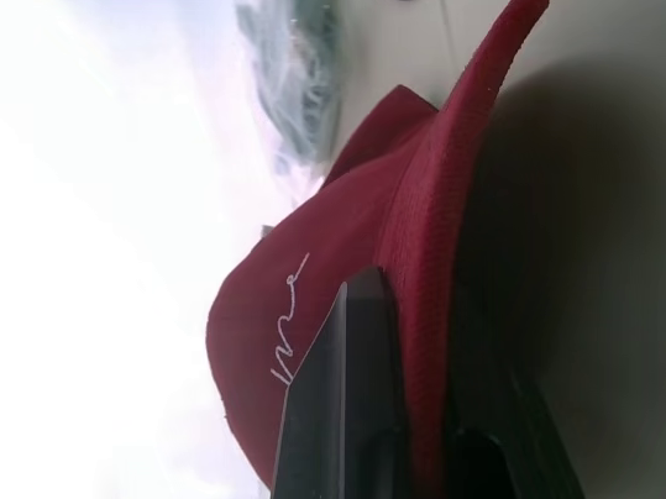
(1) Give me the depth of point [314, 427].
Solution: 6.1 cm
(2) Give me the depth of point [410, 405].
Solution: 6.1 cm
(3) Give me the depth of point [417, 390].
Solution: 6.2 cm
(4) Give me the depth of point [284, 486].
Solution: 5.7 cm
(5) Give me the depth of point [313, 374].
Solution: 6.8 cm
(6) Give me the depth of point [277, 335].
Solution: 15.7 cm
